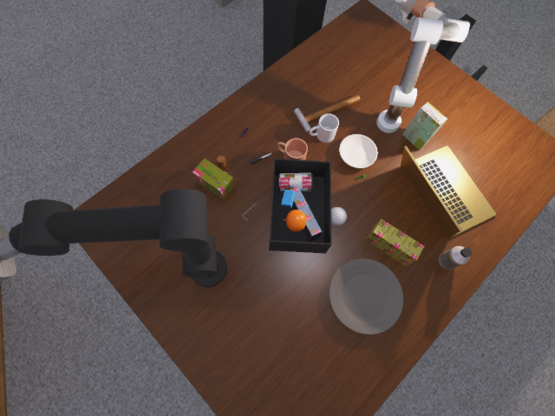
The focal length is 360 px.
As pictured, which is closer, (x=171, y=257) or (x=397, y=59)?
(x=171, y=257)

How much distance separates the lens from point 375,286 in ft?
4.053

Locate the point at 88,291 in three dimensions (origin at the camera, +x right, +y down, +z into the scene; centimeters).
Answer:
(-107.7, 47.8, 206.7)

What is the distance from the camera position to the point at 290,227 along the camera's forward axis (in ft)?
3.863

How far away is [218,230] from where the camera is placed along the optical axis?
128.8 centimetres

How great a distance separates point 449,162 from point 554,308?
142.9 centimetres

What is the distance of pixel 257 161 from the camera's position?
54.29 inches

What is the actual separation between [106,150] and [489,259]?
2.251 meters

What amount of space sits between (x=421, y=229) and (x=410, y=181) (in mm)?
188

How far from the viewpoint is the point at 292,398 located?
1.110 meters

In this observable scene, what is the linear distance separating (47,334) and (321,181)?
5.711ft

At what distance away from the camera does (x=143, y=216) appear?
0.741 m

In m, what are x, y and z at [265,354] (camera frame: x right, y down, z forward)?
(-0.037, 0.465, 1.151)

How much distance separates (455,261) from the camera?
1184 millimetres

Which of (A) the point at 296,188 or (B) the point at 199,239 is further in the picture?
(A) the point at 296,188

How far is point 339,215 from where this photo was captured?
1255mm

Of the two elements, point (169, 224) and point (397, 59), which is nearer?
point (169, 224)

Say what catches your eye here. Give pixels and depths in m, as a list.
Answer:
- plate (366,296): 1.222 m
- box (395,243): 1.193 m
- can (295,181): 1.286 m
- mug (294,149): 1.402 m
